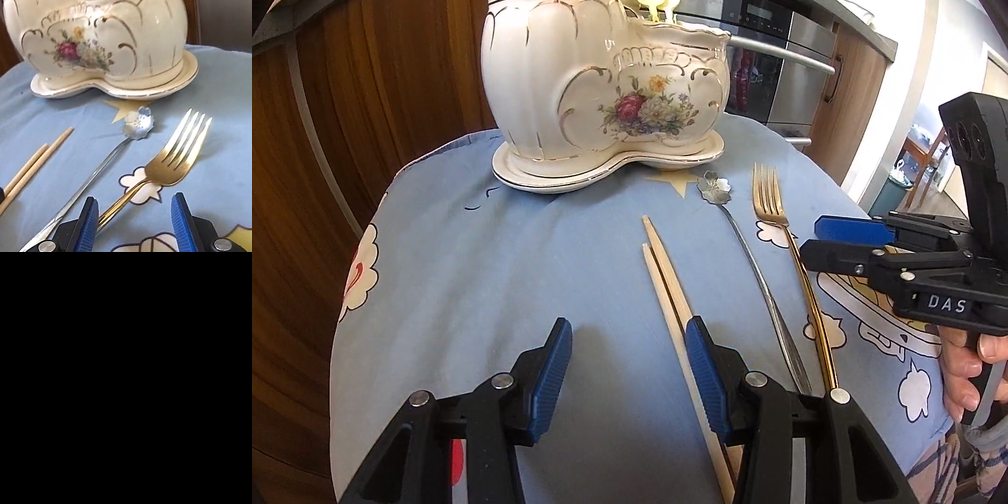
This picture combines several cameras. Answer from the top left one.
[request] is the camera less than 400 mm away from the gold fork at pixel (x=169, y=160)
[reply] yes
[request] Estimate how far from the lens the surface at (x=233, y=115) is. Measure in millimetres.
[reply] 178
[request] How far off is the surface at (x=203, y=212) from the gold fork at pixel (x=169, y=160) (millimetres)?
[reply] 47
